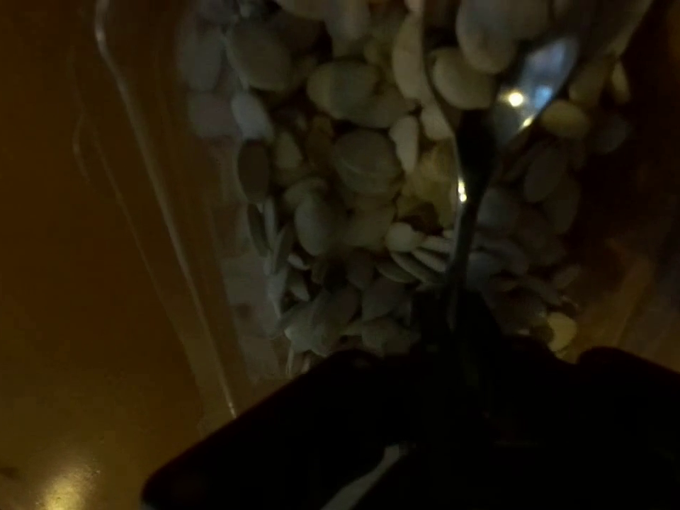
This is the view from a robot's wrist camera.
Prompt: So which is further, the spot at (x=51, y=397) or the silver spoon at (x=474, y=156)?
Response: The spot at (x=51, y=397) is further away.

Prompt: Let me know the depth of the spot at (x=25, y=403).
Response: It's about 236 millimetres away.

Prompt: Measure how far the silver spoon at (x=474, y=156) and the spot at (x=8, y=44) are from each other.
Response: Estimated: 124 millimetres.

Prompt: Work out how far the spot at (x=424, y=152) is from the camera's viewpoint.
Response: Roughly 134 millimetres from the viewpoint.

